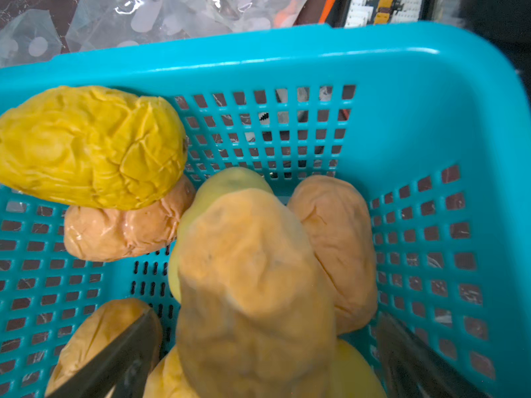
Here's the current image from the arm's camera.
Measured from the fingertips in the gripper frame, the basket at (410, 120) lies 0.067 m right, 0.071 m up and 0.045 m forward.
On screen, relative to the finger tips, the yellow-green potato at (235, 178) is higher.
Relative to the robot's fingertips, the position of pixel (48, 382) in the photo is lower.
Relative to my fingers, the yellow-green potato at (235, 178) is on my left.
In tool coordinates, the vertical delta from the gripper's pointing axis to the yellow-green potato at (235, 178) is 0.033 m up.
